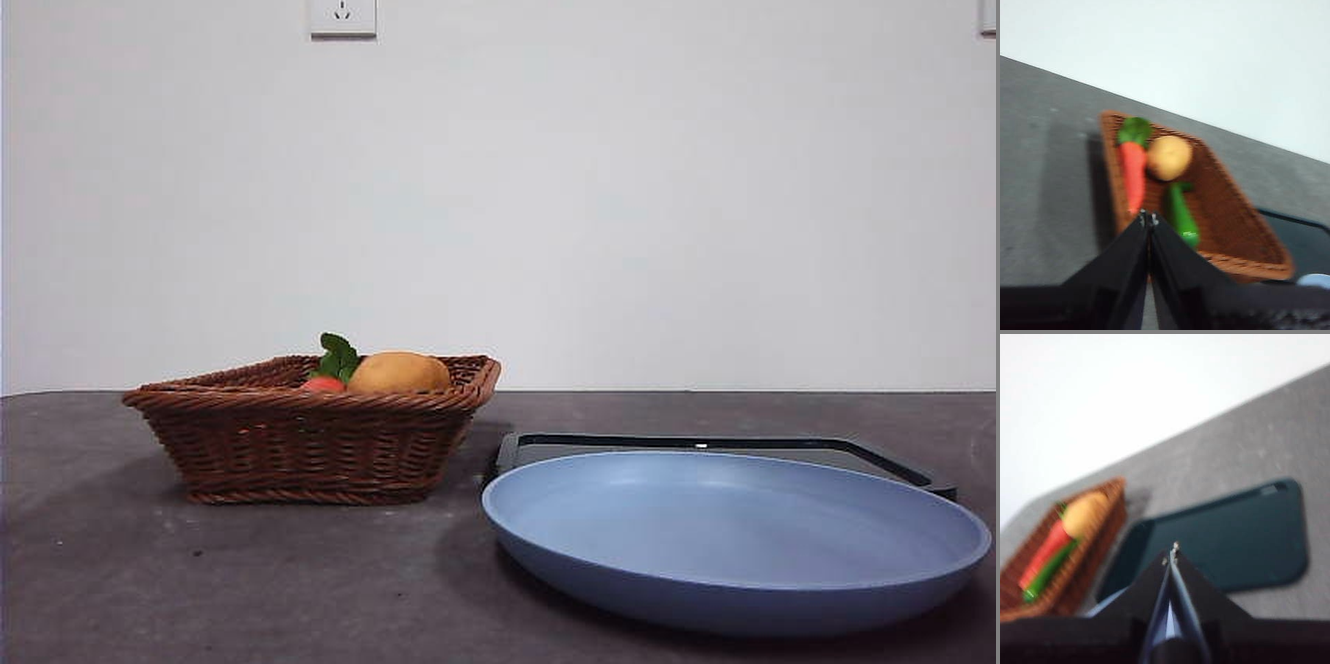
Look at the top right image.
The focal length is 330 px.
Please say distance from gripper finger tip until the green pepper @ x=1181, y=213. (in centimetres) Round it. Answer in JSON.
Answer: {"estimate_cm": 25}
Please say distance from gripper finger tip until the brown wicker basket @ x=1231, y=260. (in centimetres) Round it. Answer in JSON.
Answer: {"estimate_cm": 21}
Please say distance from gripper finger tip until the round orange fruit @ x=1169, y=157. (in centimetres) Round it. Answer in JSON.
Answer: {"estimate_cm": 33}
